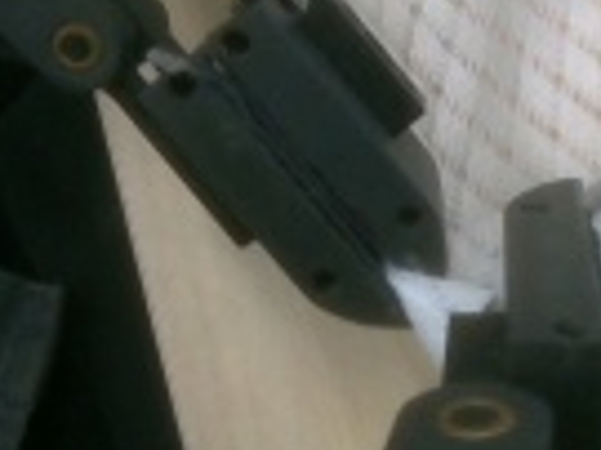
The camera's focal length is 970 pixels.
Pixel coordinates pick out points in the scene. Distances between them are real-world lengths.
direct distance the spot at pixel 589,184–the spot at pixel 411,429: 7.6 cm
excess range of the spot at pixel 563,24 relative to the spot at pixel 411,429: 7.4 cm
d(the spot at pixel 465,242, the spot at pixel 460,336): 6.1 cm
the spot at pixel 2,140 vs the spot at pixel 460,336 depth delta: 14.2 cm
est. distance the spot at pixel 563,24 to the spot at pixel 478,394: 8.7 cm
